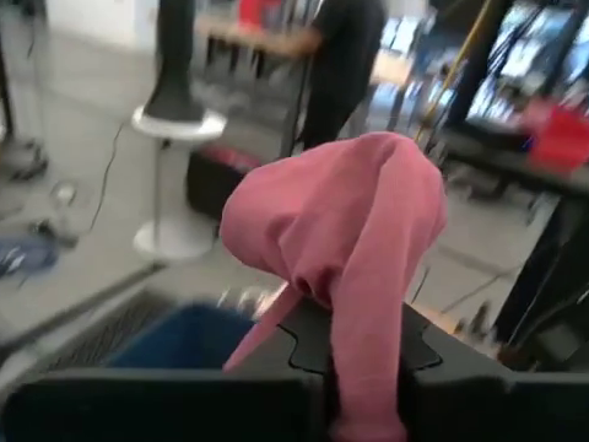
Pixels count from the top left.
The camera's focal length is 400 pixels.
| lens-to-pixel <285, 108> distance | 2.68 m. |
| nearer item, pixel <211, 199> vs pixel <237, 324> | Pixel <237, 324>. |
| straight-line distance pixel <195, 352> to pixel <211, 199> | 2.04 m. |
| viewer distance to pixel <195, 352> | 0.30 m. |
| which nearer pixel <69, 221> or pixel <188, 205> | Pixel <69, 221>. |
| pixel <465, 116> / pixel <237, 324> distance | 0.81 m. |
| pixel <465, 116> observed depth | 0.90 m. |
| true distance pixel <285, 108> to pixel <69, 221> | 1.47 m. |
